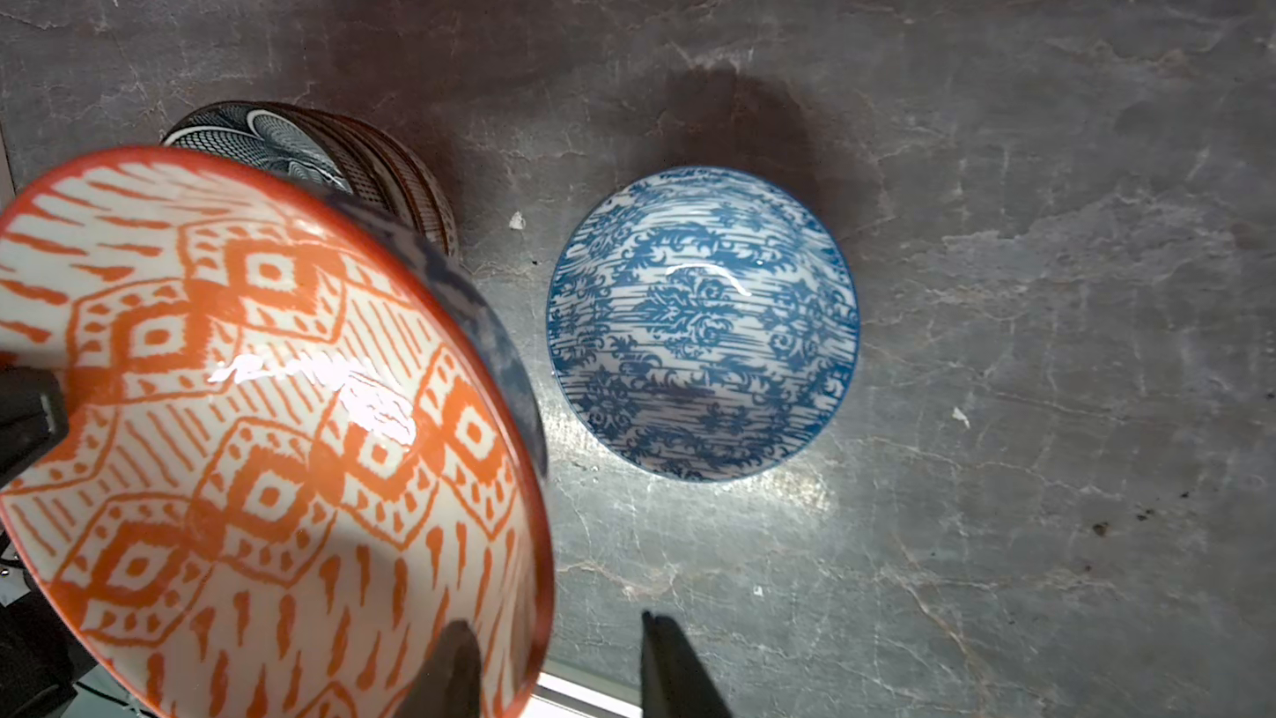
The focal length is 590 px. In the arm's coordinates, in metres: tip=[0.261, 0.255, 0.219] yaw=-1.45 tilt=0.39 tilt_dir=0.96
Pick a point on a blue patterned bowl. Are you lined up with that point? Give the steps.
Blue patterned bowl: at (705, 318)
Where the gripper would land: (554, 656)
Gap right in the picture ~ 0.011 m
Gap up in the picture ~ 0.012 m
Picture right, in the arm's axes = (cos(yaw), sin(yaw)) = (cos(-1.45), sin(-1.45)) = (0.121, -0.993)
Picture up, in the arm's axes = (-sin(yaw), cos(yaw)) = (0.993, 0.121)
Move = gap right * picture right + gap up * picture up = 0.011 * (0.121, -0.993) + 0.012 * (0.993, 0.121) = (0.013, -0.009) m
New position = tip + move = (0.261, 0.255) + (0.013, -0.009) = (0.274, 0.246) m
Distance to move = sqrt(0.013**2 + (-0.009)**2) = 0.016 m
Lined up (within 0.02 m)? 0.016 < 0.02, so yes
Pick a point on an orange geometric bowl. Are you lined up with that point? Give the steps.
Orange geometric bowl: at (283, 501)
Where the gripper would land: (554, 656)
Gap right in the picture ~ -0.082 m
Gap up in the picture ~ -0.005 m, after correcting for the viewing angle (in raw pixels, the point is above the landing spot)
Picture right, in the arm's axes = (cos(yaw), sin(yaw)) = (cos(-1.45), sin(-1.45)) = (0.121, -0.993)
Picture up, in the arm's axes = (-sin(yaw), cos(yaw)) = (0.993, 0.121)
Move = gap right * picture right + gap up * picture up = -0.082 * (0.121, -0.993) + (-0.005) * (0.993, 0.121) = (-0.015, 0.081) m
New position = tip + move = (0.261, 0.255) + (-0.015, 0.081) = (0.246, 0.336) m
Distance to move = sqrt((-0.015)**2 + 0.081**2) = 0.082 m
Lined up (within 0.02 m)? 0.082 >= 0.02, so no
